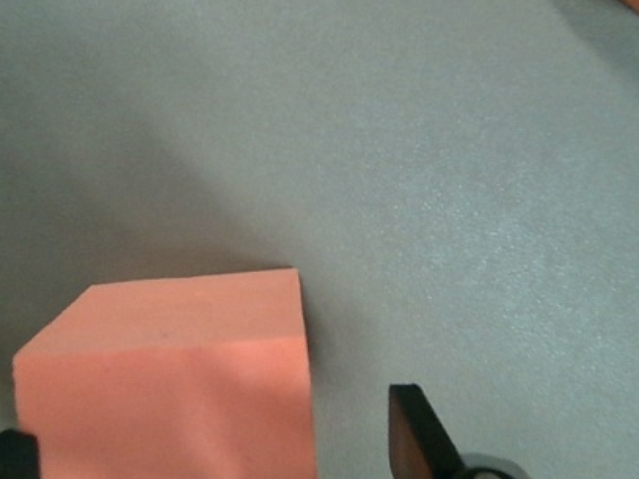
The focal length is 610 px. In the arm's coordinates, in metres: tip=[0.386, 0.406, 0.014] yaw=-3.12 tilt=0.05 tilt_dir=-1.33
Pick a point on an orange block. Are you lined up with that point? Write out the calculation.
Orange block: at (162, 394)
Going straight down, the gripper lands at: (211, 394)
Gap right in the image ~ -0.007 m
Gap up in the image ~ 0.018 m
Image right, in the arm's axes = (cos(yaw), sin(yaw)) = (cos(-3.12), sin(-3.12)) = (-1.000, -0.022)
Image up, in the arm's axes = (-sin(yaw), cos(yaw)) = (0.022, -1.000)
Move = gap right * image right + gap up * image up = -0.007 * (-1.000, -0.022) + 0.018 * (0.022, -1.000) = (0.007, -0.018) m
Target = tip + move = (0.386, 0.406) + (0.007, -0.018) = (0.393, 0.388) m
Length of the move = sqrt(0.007**2 + (-0.018)**2) = 0.019 m
Lined up (within 0.02 m)? 0.019 < 0.02, so yes
